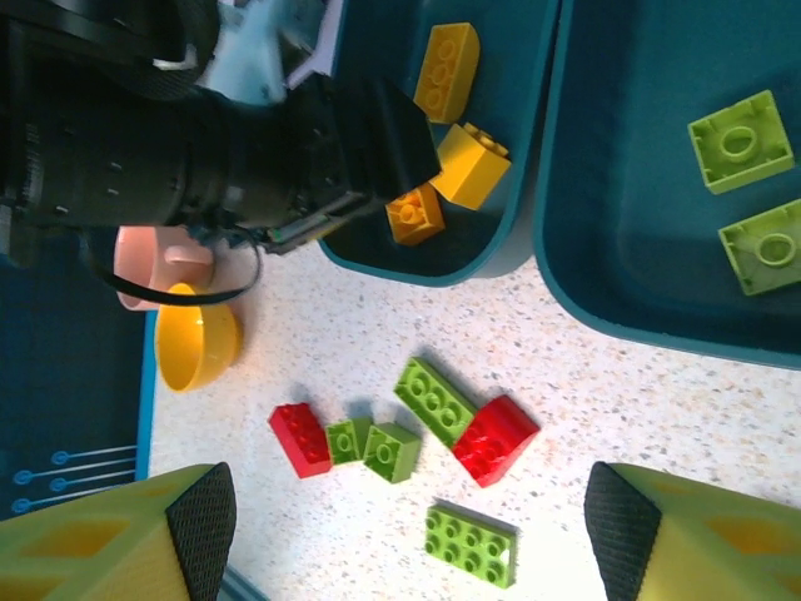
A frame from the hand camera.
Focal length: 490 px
My hand camera: how far up or down to the small green studded plastic brick near (463, 541) from my aim in inches? No need to be exact. 8 down
Operator question: is the red lego near (502, 431) to the gripper's left in this view? Write 1 for yes and 0 for no. 0
how much left or right till im lined up with the green lego brick near (741, 143)
Give it in inches. No need to be exact. 6 right
If the hand keeps moving straight where it points, how far until the fingertips are level with the red lego near (502, 431) in inches? No need to be exact. 6
